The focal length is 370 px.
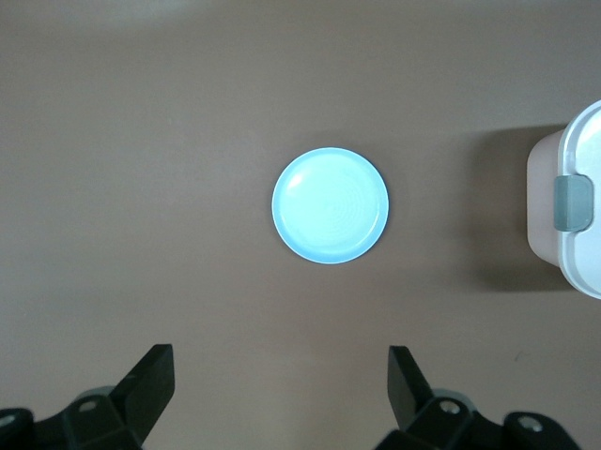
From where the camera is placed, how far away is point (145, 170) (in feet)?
2.053

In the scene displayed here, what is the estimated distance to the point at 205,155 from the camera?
0.613 metres

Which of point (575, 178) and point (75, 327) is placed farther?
point (75, 327)

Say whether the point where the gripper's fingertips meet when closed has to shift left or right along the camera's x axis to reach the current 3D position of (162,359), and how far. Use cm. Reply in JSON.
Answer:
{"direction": "left", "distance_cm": 4.4}

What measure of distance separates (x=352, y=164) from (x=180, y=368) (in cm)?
47.3

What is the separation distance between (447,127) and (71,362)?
0.787 metres

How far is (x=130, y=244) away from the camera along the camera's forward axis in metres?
0.642

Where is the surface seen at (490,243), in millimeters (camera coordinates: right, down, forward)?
(300, 23, 580)

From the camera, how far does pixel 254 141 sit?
602 millimetres

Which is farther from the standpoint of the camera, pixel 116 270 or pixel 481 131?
pixel 116 270

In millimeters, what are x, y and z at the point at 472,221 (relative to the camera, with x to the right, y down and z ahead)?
(271, -12, 580)

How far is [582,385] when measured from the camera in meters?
0.587

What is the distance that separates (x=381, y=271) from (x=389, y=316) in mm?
78

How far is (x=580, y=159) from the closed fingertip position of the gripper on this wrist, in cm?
43.2

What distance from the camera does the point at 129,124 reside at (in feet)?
2.036

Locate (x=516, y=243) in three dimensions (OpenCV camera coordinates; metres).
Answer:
(0.339, 0.023, 0.576)

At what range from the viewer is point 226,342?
0.643m

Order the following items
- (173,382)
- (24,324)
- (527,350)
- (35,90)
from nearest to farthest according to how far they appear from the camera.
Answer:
(173,382) → (527,350) → (35,90) → (24,324)

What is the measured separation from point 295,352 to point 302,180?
29.6 centimetres

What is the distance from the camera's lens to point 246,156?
1.987ft

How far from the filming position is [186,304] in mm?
643

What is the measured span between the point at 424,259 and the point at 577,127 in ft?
0.891

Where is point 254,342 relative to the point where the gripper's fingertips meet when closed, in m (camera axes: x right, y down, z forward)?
(-0.075, 0.137, 0.473)

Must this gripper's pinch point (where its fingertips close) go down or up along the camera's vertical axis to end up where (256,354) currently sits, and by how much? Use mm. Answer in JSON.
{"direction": "down", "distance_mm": 159}

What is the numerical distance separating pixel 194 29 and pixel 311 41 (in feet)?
0.636

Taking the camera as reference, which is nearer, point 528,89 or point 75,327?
point 528,89

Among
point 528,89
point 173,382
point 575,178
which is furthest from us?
point 528,89
